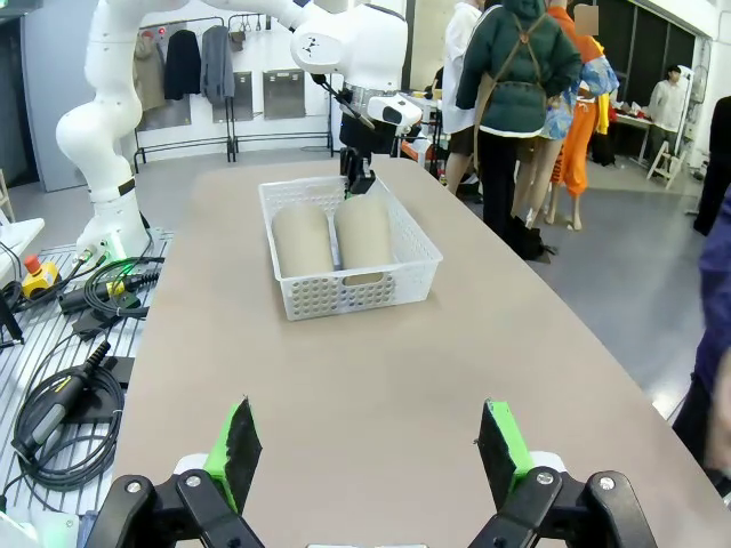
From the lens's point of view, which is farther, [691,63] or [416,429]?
[691,63]

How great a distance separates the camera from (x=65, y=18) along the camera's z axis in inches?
96.12

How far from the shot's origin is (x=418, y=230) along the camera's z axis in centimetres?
56.8

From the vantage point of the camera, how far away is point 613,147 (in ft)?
13.601

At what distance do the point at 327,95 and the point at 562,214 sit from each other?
2455 millimetres

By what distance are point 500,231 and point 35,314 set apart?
6.820 ft

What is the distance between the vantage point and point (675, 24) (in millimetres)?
3528

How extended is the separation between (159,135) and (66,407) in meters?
3.858

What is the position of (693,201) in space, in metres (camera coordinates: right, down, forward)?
(3.760, -0.988, 3.638)

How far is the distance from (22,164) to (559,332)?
5278mm

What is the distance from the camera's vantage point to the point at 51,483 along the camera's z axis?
0.407 meters

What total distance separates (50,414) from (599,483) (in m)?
0.658

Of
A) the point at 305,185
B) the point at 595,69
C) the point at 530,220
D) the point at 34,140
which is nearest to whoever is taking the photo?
the point at 305,185

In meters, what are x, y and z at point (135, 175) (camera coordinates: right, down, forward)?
(-2.197, -1.060, 3.399)

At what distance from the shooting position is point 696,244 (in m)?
2.717

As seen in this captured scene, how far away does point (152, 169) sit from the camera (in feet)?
11.452

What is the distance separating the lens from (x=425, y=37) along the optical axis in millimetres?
3679

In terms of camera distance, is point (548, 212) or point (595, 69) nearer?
point (595, 69)

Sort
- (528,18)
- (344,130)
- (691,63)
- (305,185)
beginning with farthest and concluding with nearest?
(691,63)
(528,18)
(305,185)
(344,130)

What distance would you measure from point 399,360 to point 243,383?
17.7 centimetres

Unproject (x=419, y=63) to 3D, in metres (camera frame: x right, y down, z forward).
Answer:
(0.539, -2.310, 3.827)

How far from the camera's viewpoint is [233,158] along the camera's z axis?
3.723 metres

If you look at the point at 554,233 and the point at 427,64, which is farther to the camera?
the point at 427,64
